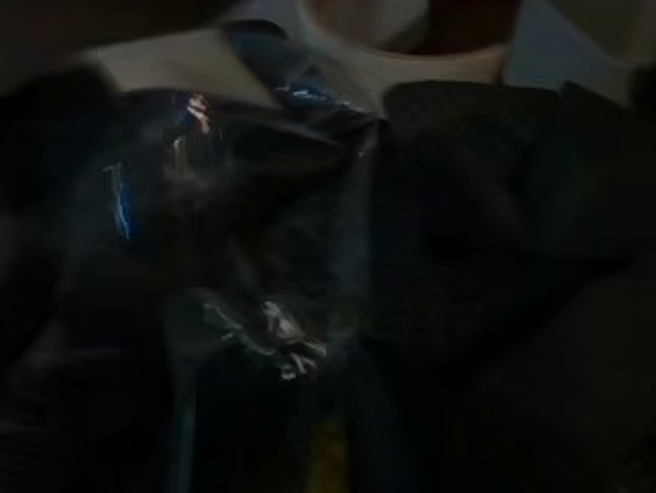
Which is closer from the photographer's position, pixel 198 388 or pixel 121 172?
pixel 198 388

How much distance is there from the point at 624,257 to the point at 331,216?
0.040 meters

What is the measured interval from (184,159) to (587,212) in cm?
6.5

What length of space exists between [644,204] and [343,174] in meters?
0.042

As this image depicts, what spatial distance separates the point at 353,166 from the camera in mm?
129

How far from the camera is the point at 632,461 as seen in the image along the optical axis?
0.104 metres

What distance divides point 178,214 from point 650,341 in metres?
0.070

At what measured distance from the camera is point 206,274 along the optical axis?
4.92 inches

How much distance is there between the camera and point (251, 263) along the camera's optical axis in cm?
12.4

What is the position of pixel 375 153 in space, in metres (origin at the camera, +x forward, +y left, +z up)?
(0.130, -0.007, 0.014)

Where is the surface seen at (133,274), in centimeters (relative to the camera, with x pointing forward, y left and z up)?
(13.1, 3.2, -0.4)

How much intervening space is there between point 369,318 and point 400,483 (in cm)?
4.0

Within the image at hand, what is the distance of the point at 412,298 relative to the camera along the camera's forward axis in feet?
0.383

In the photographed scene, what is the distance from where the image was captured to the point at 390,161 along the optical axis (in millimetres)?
128

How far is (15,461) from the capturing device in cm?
13.1

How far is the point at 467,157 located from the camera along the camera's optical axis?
121 millimetres

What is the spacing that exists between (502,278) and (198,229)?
0.046 meters

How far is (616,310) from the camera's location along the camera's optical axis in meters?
0.110

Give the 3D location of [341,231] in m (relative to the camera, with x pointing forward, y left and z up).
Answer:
(0.123, -0.002, 0.002)
